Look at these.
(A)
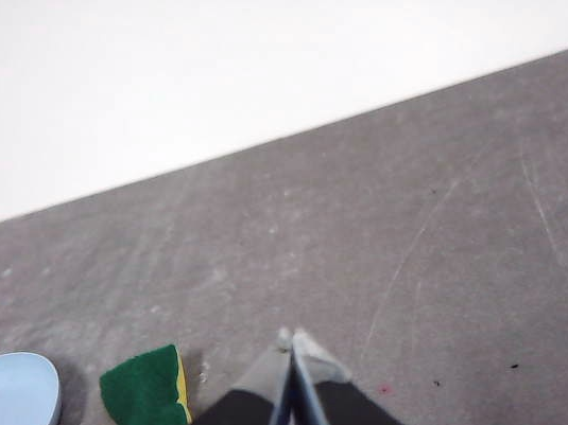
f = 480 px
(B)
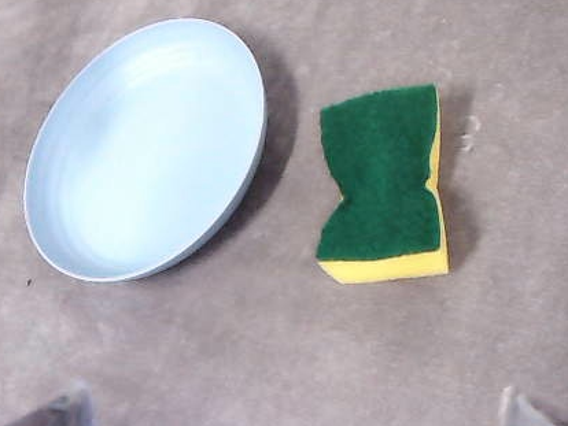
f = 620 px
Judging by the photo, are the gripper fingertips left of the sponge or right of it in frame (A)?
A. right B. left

A

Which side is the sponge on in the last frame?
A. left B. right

B

